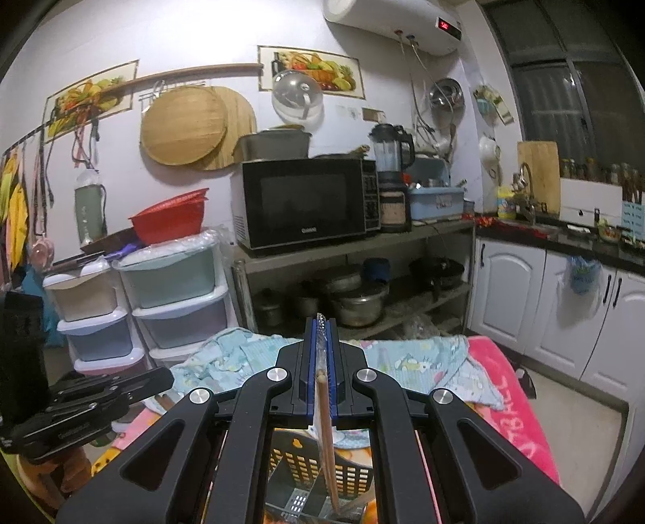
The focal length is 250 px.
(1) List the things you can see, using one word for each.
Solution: Gripper, microwave, blender, basket, drawers, pots, cabinets, faucet, pictures, cloth
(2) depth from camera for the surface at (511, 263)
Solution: It's 963 mm away.
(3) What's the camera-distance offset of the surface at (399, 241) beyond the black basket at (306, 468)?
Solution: Just about 664 mm.
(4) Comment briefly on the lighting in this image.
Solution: Fairly bright, with a dark window
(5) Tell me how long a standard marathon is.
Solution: A standard marathon is 42.195 kilometres long.
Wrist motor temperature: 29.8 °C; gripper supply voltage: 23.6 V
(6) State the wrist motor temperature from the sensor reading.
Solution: 29.8 °C
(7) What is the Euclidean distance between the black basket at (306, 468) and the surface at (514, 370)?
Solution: Looks like 1336 mm.
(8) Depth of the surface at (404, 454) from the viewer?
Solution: 45 mm.
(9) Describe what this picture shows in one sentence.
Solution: A gripper reaches toward a black basket on a cloth-covered table in a home kitchen with a microwave, a blender, storage drawers and white cabinets.
